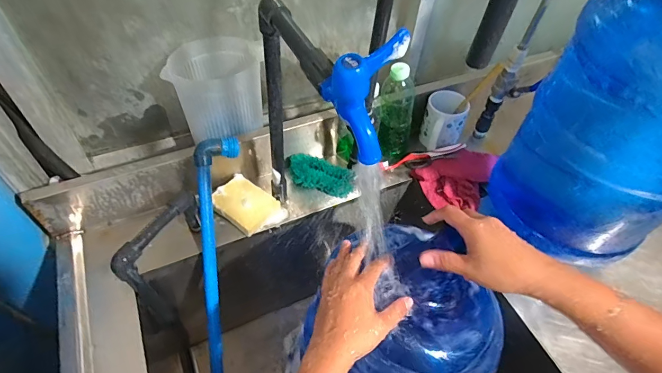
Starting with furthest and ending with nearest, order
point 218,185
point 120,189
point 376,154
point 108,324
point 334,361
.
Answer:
point 218,185
point 120,189
point 108,324
point 334,361
point 376,154

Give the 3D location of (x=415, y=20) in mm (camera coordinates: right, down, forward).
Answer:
(162, -318, 730)

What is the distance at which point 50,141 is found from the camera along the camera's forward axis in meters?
0.64

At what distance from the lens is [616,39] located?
16.58 inches

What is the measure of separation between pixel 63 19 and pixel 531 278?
2.224 feet

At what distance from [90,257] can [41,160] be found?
202 millimetres

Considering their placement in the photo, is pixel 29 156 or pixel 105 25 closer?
pixel 105 25

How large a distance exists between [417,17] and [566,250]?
19.24 inches

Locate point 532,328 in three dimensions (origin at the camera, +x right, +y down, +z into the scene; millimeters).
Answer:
(302, 212, 570)

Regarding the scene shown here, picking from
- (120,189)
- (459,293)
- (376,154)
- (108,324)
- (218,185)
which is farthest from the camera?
(218,185)

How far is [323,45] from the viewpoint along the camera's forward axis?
73.9cm

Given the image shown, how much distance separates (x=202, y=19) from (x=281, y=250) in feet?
1.77

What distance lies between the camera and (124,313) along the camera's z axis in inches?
21.75

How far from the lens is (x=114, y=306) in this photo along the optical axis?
55.9 cm

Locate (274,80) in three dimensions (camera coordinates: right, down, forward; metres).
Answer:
(-0.072, -0.135, 0.485)

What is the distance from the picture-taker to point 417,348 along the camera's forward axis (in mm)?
441

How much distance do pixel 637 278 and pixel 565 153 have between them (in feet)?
0.99

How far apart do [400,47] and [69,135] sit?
2.051 ft

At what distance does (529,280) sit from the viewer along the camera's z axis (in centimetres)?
36.5

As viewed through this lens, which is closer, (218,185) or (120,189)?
(120,189)

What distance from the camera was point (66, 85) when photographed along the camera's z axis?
602mm

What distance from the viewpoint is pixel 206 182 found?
1.988 ft

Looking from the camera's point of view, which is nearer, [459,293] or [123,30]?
[459,293]
